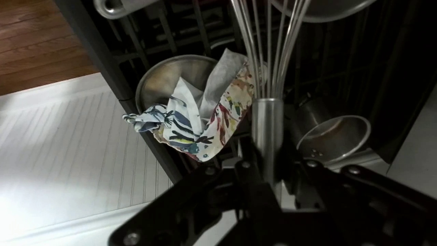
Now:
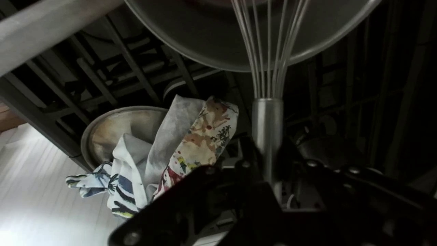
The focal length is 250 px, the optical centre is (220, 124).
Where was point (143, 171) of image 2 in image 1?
[198, 106]
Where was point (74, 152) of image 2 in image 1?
[126, 95]
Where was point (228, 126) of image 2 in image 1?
[262, 77]
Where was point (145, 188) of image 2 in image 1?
[200, 119]
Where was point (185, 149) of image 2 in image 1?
[232, 91]
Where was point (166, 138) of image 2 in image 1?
[218, 81]
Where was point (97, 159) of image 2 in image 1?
[145, 102]
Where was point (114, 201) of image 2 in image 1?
[172, 131]
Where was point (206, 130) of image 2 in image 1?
[247, 78]
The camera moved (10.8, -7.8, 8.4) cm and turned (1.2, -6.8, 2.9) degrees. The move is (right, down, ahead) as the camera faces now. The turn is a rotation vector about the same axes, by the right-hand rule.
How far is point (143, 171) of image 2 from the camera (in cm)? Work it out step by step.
Same point in image 1: (198, 106)
Lens distortion: small
With the camera's turn undone = (198, 106) rotated by (-1.2, 6.8, -2.9) degrees = (227, 112)
Parallax in x = 227 - 143 = 84 px
Pixels from centre = 227 - 220 = 7 px
Depth = (focal length * move right - pixels from centre * move ahead) / parallax = (250 * 10.8 - 7 * 8.4) / 84 = (2700 - 58.8) / 84 = 2641.2 / 84 = 31.4 cm
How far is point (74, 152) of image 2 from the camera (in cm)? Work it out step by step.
Same point in image 1: (126, 95)
Lens distortion: small
With the camera's turn undone = (126, 95) rotated by (-1.2, 6.8, -2.9) degrees = (158, 105)
Parallax in x = 158 - 74 = 84 px
Pixels from centre = 158 - 220 = -62 px
Depth = (focal length * move right - pixels from centre * move ahead) / parallax = (250 * 10.8 - (-62) * 8.4) / 84 = (2700 - (-520.8)) / 84 = 3220.8 / 84 = 38.3 cm
